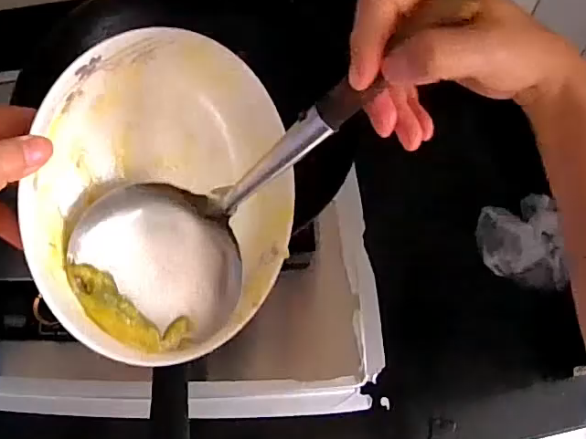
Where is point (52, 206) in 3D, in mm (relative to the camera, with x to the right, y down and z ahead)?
(-132, -7, 289)

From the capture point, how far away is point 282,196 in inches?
15.51

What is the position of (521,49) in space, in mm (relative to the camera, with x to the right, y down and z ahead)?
(112, -76, 241)

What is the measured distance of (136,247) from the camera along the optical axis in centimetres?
32.2

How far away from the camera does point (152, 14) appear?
564mm

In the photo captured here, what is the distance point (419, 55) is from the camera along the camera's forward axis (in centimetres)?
23.1

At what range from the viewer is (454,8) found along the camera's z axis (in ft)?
0.759

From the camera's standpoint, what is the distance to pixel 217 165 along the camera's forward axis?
37.7 centimetres

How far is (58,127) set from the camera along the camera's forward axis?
0.283 m

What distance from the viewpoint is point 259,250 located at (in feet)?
1.281

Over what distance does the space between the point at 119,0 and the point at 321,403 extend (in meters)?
0.472

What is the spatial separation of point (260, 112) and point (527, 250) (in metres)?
0.401

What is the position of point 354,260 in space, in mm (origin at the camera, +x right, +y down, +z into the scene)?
(68, 43, 607)

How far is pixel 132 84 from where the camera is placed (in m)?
0.323
